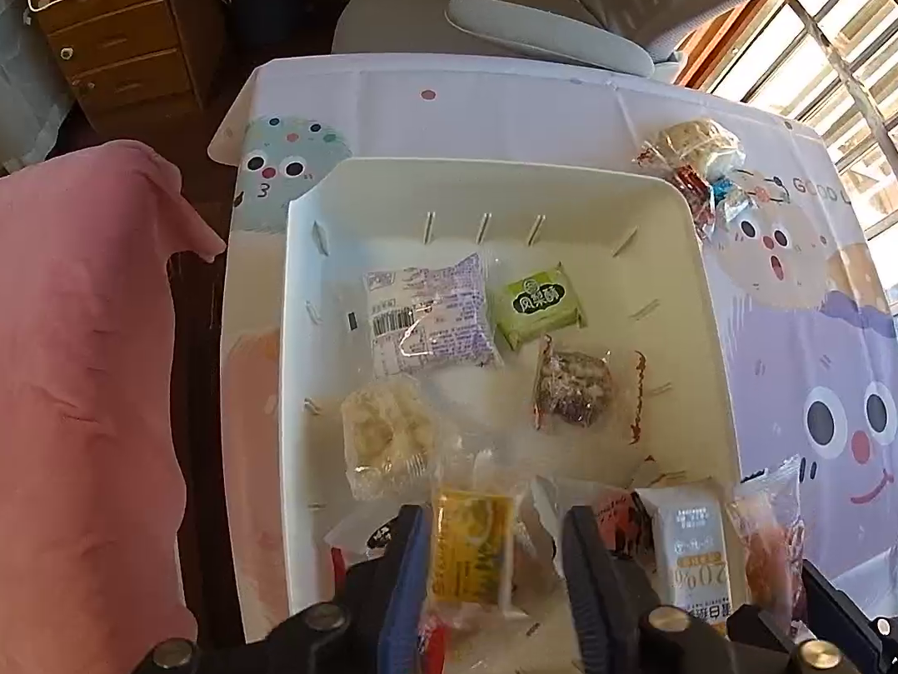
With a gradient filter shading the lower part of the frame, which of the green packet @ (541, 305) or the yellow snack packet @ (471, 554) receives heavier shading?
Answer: the yellow snack packet
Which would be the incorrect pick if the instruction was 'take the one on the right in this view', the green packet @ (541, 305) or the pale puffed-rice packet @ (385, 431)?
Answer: the pale puffed-rice packet
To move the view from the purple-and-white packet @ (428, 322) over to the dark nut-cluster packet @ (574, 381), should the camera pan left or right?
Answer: right
